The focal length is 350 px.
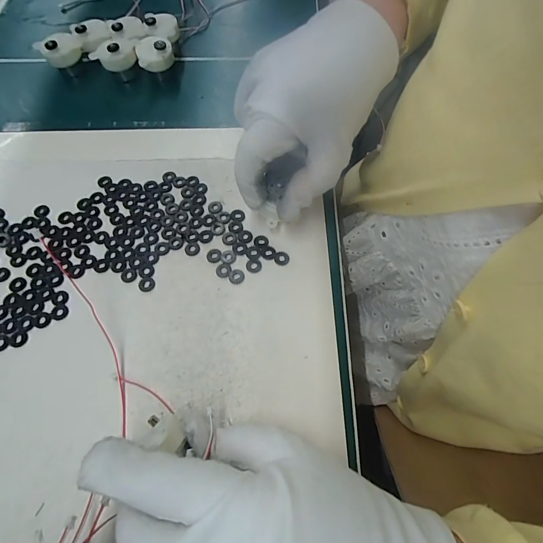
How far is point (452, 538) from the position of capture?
157mm

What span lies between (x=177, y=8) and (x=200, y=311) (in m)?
0.362

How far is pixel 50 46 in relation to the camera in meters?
0.308

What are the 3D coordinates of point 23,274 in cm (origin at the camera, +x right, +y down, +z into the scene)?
(-17.2, 0.2, 24.7)

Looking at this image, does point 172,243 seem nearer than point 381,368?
Yes

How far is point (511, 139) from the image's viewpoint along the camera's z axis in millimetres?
158

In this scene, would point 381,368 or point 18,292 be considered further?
point 381,368

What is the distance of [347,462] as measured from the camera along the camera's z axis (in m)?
0.185

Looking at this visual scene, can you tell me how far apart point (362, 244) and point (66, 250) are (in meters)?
0.219

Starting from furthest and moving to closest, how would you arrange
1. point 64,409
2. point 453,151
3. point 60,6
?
1. point 60,6
2. point 64,409
3. point 453,151

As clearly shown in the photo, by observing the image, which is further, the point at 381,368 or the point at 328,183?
the point at 381,368

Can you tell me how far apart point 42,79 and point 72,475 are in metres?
0.343

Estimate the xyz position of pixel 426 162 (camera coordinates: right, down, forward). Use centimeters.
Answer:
(9.0, -6.3, 19.6)

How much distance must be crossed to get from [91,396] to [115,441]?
5.9 centimetres

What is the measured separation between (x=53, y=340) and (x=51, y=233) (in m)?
0.082

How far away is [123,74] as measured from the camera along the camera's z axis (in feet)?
1.065

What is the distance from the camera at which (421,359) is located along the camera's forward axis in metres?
0.252

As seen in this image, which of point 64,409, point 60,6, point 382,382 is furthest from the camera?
point 60,6

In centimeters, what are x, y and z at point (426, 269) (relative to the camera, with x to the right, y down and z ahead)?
(10.2, -0.1, 22.7)

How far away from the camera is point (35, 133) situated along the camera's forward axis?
0.306m

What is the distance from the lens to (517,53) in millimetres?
150

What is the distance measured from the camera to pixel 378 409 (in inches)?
13.27

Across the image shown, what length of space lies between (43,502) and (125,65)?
333 mm
